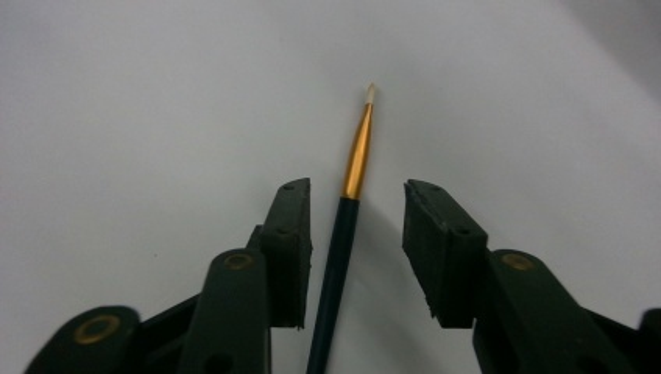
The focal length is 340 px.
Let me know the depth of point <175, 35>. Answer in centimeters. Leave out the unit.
13.1
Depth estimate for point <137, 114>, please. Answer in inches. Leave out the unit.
5.1
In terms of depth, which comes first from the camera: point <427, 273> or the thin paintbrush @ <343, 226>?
point <427, 273>
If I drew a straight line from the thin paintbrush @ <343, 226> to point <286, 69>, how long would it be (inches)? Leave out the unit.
2.5
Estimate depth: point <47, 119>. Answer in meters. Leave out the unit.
0.130
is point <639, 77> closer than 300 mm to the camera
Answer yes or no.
Yes
